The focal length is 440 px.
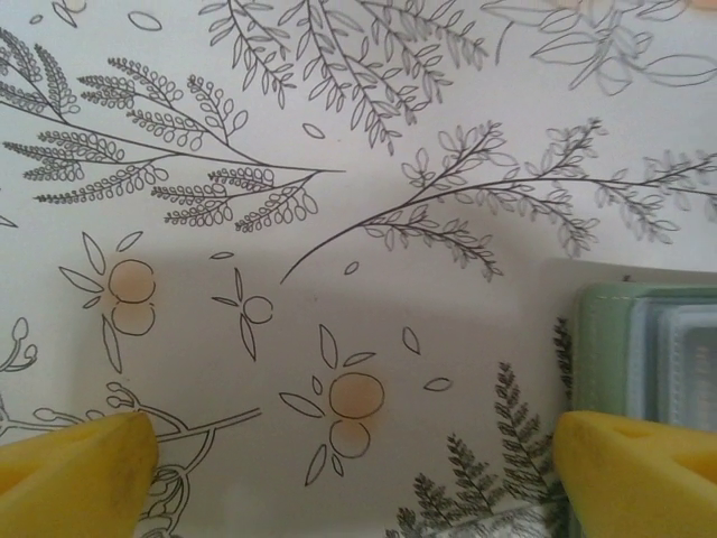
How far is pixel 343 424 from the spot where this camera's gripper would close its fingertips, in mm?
10

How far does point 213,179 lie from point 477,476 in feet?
0.308

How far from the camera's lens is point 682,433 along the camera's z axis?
7.8 cm

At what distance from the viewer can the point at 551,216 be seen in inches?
4.22

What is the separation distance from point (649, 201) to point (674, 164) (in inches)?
0.48

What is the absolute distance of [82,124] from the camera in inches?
3.95

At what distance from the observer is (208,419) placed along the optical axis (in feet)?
0.326

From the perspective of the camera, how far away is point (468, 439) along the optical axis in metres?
0.103

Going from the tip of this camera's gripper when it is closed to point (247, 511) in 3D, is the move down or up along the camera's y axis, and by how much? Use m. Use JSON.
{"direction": "down", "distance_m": 0.021}

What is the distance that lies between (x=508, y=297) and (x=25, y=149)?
118mm

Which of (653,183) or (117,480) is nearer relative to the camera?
(117,480)

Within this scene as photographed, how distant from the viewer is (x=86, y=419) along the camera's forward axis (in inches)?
3.84

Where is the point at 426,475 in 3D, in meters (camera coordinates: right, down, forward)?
(0.015, 0.049, 0.102)

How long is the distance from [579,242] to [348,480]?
8.0cm

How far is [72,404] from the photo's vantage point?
9.8 cm

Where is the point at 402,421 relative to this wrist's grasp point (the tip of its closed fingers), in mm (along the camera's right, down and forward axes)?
(8, 1, 9)

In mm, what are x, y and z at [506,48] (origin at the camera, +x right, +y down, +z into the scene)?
(36, -55, 108)

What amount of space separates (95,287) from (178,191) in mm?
29

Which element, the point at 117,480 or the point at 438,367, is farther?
the point at 438,367

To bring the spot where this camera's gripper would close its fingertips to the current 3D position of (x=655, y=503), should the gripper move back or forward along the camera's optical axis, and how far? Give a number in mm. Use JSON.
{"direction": "back", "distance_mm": 26}

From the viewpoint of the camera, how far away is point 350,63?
0.105 meters

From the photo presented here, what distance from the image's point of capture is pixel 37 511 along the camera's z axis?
57 mm

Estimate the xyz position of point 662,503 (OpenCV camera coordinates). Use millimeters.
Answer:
(46, 36, 67)

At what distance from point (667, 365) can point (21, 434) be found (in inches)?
5.70
